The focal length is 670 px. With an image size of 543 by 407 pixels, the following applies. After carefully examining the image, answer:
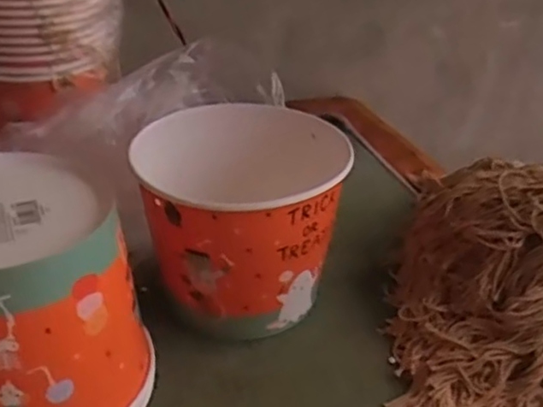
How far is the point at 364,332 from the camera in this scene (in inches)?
21.14

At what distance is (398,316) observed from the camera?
53.4cm

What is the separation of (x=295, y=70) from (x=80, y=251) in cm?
58.9

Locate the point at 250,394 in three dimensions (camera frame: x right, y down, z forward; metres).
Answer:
(-0.015, 0.137, 0.477)

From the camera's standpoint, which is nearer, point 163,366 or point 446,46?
point 163,366

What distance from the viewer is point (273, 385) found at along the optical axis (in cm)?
48.4

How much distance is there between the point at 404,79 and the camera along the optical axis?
1.005m

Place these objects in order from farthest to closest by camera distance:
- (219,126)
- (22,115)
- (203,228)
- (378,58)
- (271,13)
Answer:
(378,58), (271,13), (22,115), (219,126), (203,228)

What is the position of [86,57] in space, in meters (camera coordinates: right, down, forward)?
(-0.171, -0.136, 0.628)

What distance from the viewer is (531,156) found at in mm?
1155

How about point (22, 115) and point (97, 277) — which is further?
point (22, 115)

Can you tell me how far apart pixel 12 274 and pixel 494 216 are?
35.5 centimetres

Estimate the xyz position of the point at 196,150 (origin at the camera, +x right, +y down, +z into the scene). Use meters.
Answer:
(-0.063, -0.044, 0.560)

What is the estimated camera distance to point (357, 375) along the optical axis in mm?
495

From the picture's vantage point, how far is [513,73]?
1073mm

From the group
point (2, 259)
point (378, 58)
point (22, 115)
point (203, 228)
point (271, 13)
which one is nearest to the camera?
point (2, 259)

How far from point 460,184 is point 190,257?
0.245 meters

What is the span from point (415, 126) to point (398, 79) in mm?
95

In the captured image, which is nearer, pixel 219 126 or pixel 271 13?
pixel 219 126

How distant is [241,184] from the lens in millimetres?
579

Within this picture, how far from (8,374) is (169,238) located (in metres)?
0.148

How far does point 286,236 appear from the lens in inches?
18.62

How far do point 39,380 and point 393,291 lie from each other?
30.4cm
